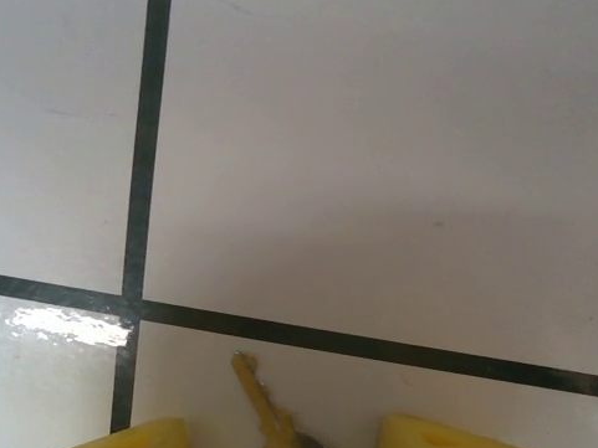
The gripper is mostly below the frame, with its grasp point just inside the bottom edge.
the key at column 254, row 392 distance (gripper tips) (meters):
0.01
